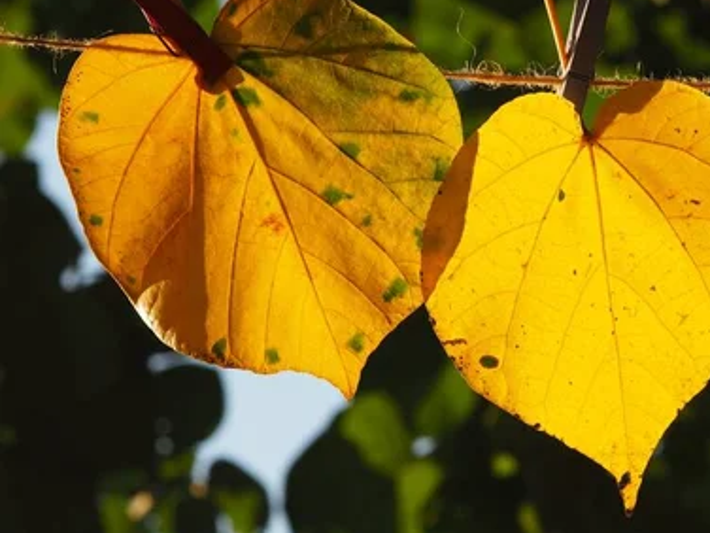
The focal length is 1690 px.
I need to know: is the leaf located at 263,176 over 0.2 m from the camera?
=> Yes.
What's the camera depth reading for the golden leaf located at 601,261, in m? A rough figure will do.
=> 0.45 m.
How far is the spot at pixel 140,97 from me, looking through this camera, in m? A rough figure will do.
=> 0.44 m.
What's the straight distance from the leaf located at 263,176 over to the golden leaf located at 601,261, in m? A rough figure will do.
=> 0.09 m.
